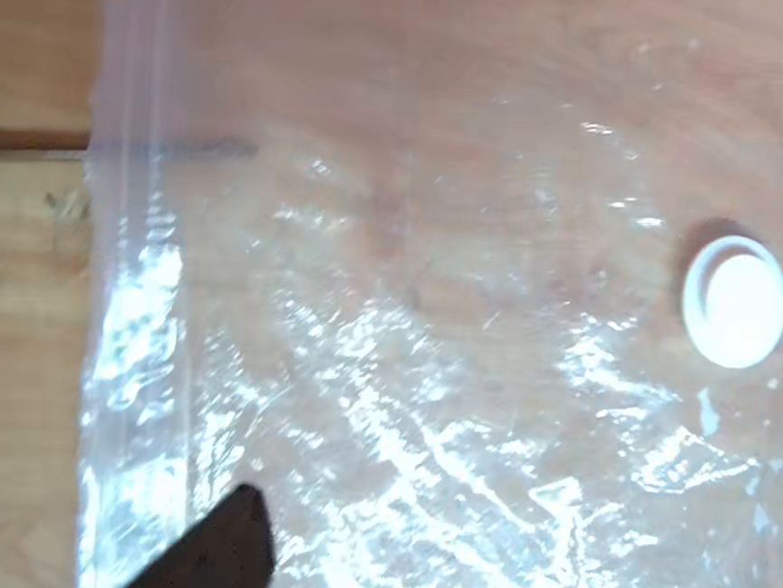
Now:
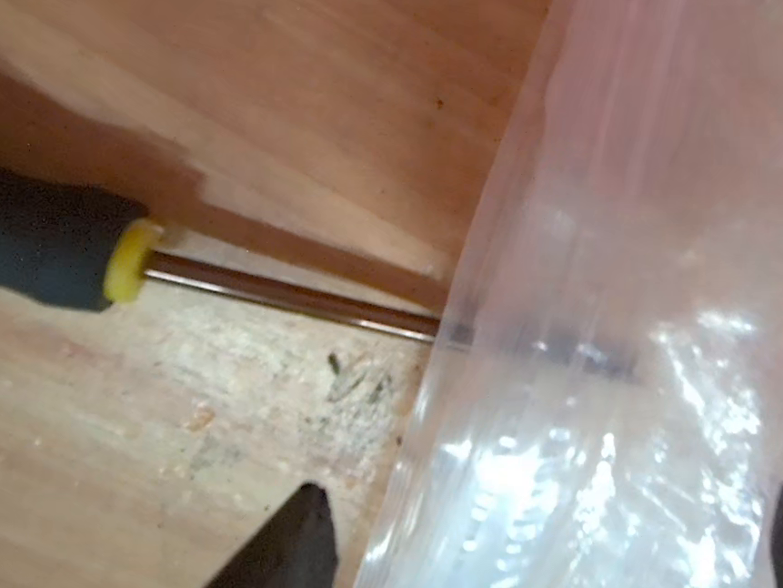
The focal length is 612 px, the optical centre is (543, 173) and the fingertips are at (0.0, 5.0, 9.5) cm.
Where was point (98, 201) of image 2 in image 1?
out of view
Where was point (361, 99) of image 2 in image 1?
[22, 45]
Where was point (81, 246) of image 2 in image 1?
out of view
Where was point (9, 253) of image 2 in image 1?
out of view
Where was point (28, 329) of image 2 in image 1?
out of view
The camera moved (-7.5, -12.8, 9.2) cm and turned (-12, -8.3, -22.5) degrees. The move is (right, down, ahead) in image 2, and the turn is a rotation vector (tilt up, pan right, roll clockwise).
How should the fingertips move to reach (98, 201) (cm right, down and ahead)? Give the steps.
Same point in image 1: out of view, so can't triangulate
Estimated depth ~ 10.3 cm
Right of the camera = (x - centre x) * depth / focal length = (98 - 543) * 10.3 / 612 = -7.5 cm
Down from the camera = (y - centre y) * depth / focal length = (201 - 173) * 10.3 / 612 = 0.5 cm
Offset = (right, down, depth) - fingertips = (-7.5, 0.5, 10.3) - (0.0, 5.0, 9.5) = (-7.5, -4.5, 0.8) cm
Between the fingers? no
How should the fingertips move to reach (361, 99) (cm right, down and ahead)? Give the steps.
Same point in image 1: (22, 45)
Lens distortion: small
Without the rotation = (22, 45) rotated by (12, 8.3, 22.5) degrees = (225, -252)
Disparity in y = -252 - 99 = -351 px
Pixels from centre = -252 - 173 = -425 px
Depth = (focal length * move down - pixels from centre * move ahead) / disparity = (612 * (-12.8) - (-425) * 9.2) / (-351) = (-7833.6 - (-3910)) / (-351) = -3923.6 / (-351) = 11.2 cm
Right of the camera = (x - centre x) * depth / focal length = (361 - 543) * 11.2 / 612 = -3.3 cm
Down from the camera = (y - centre y) * depth / focal length = (99 - 173) * 11.2 / 612 = -1.4 cm
Offset = (right, down, depth) - fingertips = (-3.3, -1.4, 11.2) - (0.0, 5.0, 9.5) = (-3.3, -6.4, 1.7) cm
Between the fingers? no
